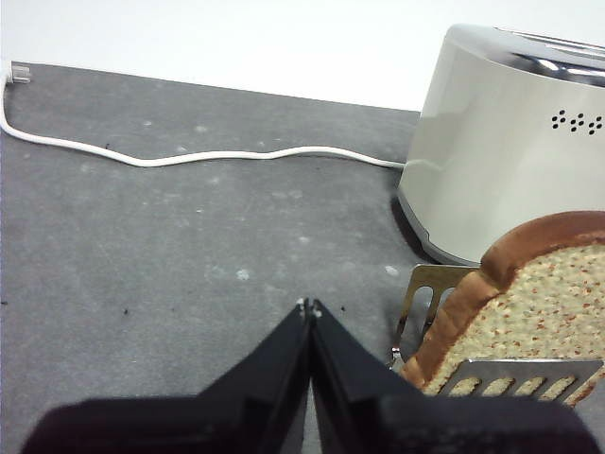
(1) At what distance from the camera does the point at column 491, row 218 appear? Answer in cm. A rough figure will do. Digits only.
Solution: 33
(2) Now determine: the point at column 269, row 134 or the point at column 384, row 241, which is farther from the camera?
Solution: point at column 269, row 134
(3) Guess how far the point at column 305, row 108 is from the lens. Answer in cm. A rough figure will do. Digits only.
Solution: 69
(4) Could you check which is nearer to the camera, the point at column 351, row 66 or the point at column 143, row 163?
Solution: point at column 143, row 163
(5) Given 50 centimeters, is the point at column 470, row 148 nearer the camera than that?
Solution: Yes.
